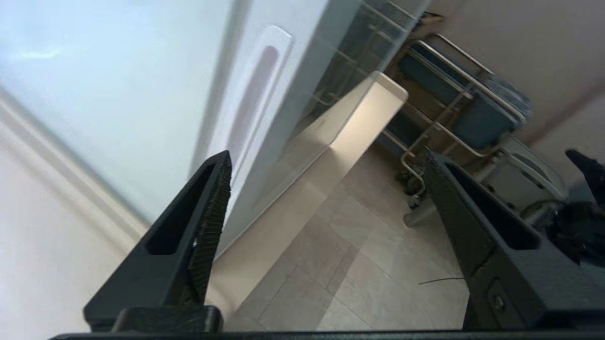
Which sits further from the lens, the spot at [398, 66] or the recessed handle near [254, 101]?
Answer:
The farther one is the spot at [398, 66].
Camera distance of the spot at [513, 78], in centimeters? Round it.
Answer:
It's 182 cm away.
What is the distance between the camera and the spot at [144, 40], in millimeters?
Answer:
The depth is 207 mm.
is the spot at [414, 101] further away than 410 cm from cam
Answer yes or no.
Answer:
No.
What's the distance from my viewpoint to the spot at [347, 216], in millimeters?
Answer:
About 1787 mm.
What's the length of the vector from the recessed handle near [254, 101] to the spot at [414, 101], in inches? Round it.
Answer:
Somewhere around 74 in.
